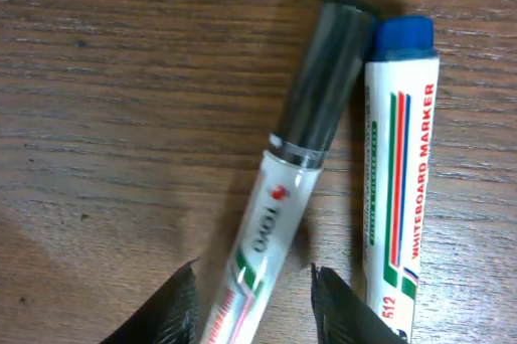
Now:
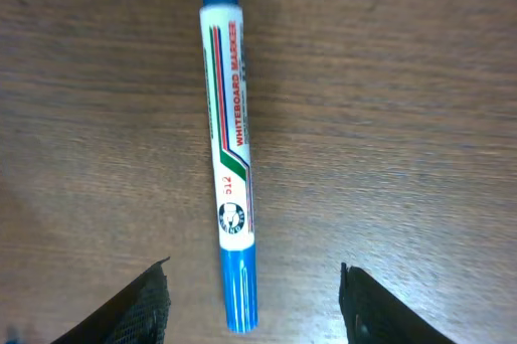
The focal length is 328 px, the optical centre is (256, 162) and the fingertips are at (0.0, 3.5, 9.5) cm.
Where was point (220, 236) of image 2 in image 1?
out of view
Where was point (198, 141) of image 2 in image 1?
[337, 231]
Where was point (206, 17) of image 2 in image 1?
[388, 78]
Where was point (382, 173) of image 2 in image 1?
out of view
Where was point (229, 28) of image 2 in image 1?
[425, 96]
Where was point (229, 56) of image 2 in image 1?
[419, 137]
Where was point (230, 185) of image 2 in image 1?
[394, 307]
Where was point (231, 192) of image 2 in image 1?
[394, 316]
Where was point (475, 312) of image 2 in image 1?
out of view
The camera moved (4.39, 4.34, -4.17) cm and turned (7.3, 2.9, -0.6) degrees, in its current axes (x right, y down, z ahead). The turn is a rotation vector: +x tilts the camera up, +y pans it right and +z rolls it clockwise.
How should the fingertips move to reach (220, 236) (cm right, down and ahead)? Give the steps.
Same point in image 1: out of view, so can't triangulate
Depth ≈ 13.5 cm
Right of the camera = (x - centre x) * depth / focal length = (220 - 256) * 13.5 / 328 = -1.5 cm
Down from the camera = (y - centre y) * depth / focal length = (236 - 162) * 13.5 / 328 = 3.0 cm
From the fingertips = (right, down, depth) - fingertips = (-1.5, 3.0, 13.5) - (0.0, 3.5, 9.5) = (-1.5, -0.5, 4.0) cm
If I closed now, would that point be between the fingertips? no
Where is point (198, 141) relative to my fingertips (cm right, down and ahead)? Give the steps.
Same point in image 1: (337, 231)
Lens distortion: small
Corrected for the turn = (337, 231) rotated by (-7.3, -2.9, 0.6) degrees = (321, 276)
Shift in y = 276 - 141 = 135 px
Pixels from centre = 276 - 162 = 114 px
Depth = (focal length * move down - pixels from centre * move ahead) / shift = (328 * 4.34 - 114 * (-4.17)) / 135 = (1423.52 - (-475.38)) / 135 = 1898.9 / 135 = 14.1 cm
Right of the camera = (x - centre x) * depth / focal length = (198 - 256) * 14.1 / 328 = -2.5 cm
Down from the camera = (y - centre y) * depth / focal length = (141 - 162) * 14.1 / 328 = -0.9 cm
From the fingertips = (right, down, depth) - fingertips = (-2.5, -0.9, 14.1) - (0.0, 3.5, 9.5) = (-2.5, -4.4, 4.6) cm
If I closed now, would that point be between the fingertips? no
